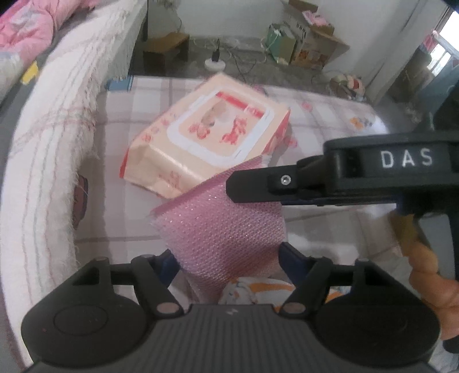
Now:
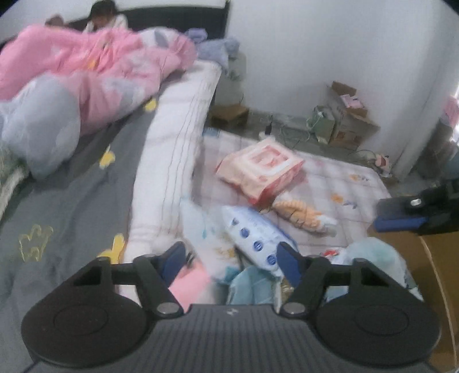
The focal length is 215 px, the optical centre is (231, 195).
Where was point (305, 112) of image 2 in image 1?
[258, 31]
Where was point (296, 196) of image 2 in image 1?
hidden
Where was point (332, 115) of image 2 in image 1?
[291, 33]
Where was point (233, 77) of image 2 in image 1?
[167, 4]
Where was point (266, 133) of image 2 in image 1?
[213, 60]
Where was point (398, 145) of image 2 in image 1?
[372, 66]
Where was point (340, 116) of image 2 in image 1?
[301, 34]
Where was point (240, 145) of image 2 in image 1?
[170, 96]
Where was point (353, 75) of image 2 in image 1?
out of view
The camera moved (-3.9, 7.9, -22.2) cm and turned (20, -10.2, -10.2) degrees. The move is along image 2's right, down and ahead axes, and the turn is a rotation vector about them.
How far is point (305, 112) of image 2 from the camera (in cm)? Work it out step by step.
Same point in image 1: (258, 31)
Lens distortion: too large to triangulate
Depth by eye ≈ 179.7 cm
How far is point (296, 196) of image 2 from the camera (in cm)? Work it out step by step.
Same point in image 1: hidden, so can't triangulate
Depth by eye ≈ 44.8 cm
